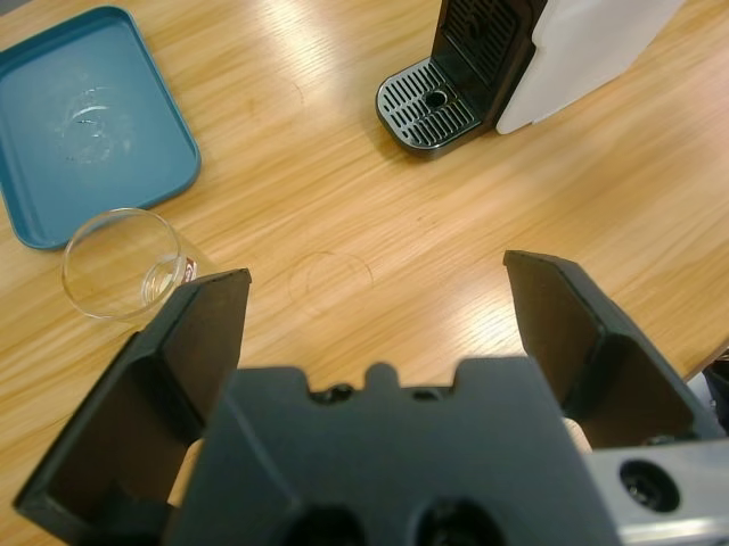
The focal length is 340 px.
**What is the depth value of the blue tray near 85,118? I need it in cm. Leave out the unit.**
32.0

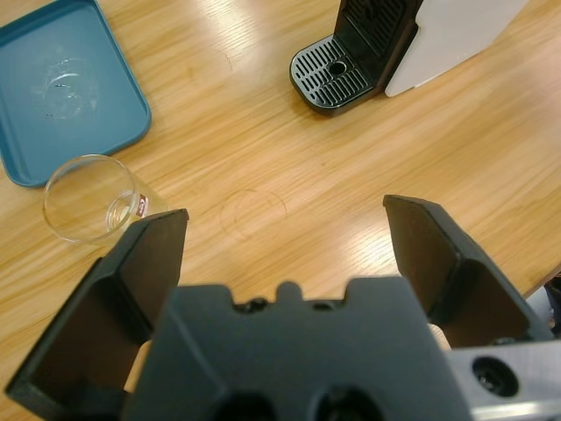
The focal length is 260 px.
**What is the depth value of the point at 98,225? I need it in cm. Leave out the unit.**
28.5

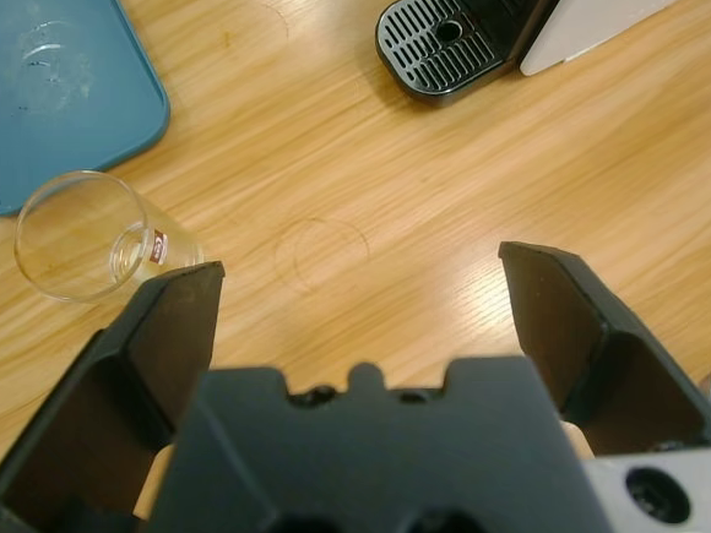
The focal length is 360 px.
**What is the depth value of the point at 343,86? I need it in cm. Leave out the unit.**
30.6

